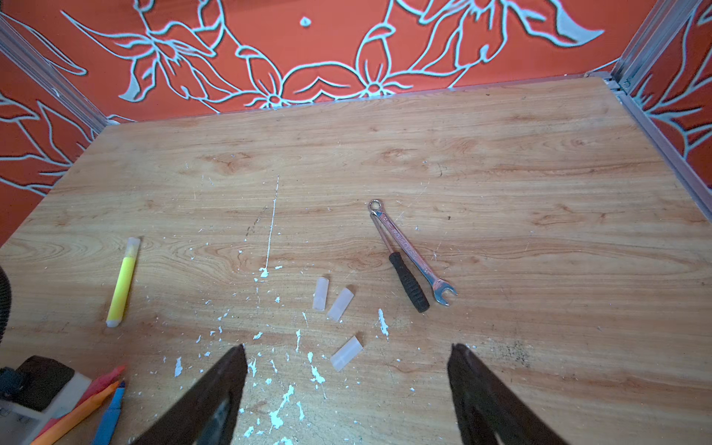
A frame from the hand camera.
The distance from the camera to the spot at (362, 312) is 11.9 in.
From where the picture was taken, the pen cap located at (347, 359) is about 10.7 in away.
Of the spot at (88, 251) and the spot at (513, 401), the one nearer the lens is the spot at (513, 401).
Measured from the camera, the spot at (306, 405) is 10.3 in away.
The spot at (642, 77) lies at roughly 17.2 in from the camera.
